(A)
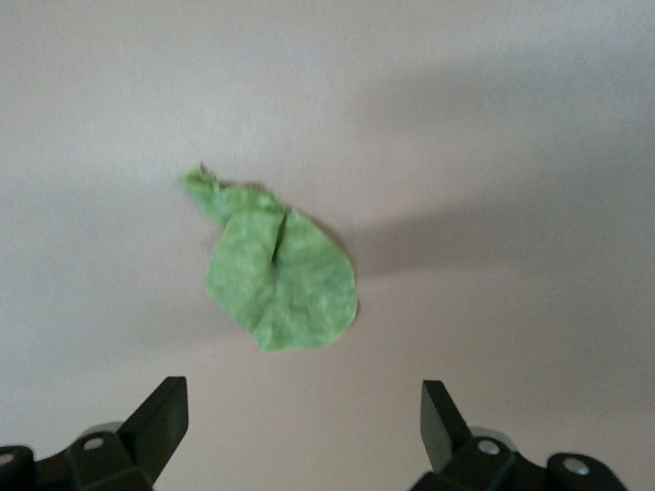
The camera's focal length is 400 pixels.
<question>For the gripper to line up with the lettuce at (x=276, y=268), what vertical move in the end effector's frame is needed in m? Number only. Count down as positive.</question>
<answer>-0.040</answer>
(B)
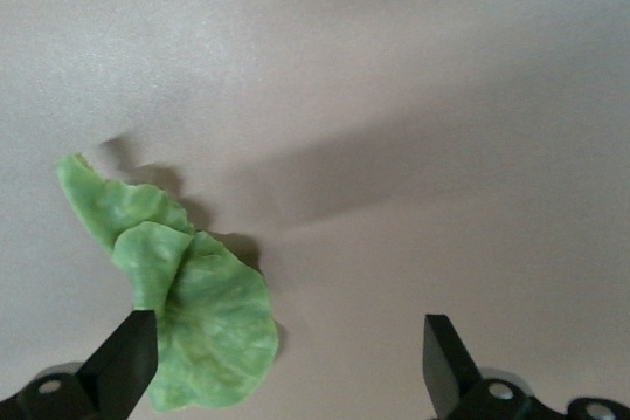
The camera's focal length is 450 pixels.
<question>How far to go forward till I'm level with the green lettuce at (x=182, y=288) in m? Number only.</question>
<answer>0.044</answer>
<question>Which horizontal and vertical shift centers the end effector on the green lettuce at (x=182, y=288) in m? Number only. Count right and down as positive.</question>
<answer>[-0.053, -0.002]</answer>
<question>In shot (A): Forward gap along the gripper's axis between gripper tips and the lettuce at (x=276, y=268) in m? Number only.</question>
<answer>0.114</answer>
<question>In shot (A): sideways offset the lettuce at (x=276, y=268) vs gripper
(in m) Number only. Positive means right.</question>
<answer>-0.027</answer>
